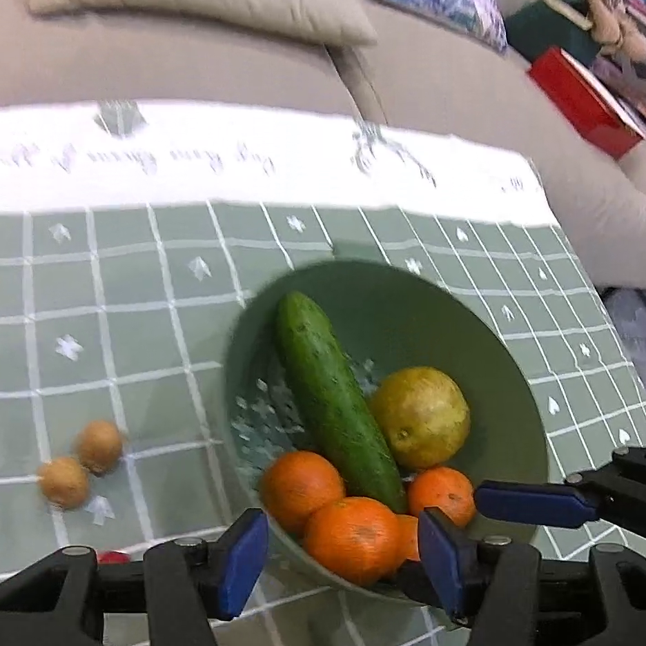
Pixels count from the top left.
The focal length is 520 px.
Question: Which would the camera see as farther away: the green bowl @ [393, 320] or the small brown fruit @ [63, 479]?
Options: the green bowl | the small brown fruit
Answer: the green bowl

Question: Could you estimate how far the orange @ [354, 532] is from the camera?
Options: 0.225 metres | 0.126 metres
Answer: 0.225 metres

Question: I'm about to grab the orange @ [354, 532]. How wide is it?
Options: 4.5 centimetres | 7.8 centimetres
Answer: 4.5 centimetres

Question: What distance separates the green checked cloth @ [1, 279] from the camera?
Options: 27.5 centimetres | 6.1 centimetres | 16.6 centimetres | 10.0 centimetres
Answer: 27.5 centimetres

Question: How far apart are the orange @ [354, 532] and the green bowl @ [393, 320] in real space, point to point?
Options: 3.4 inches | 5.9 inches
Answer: 5.9 inches

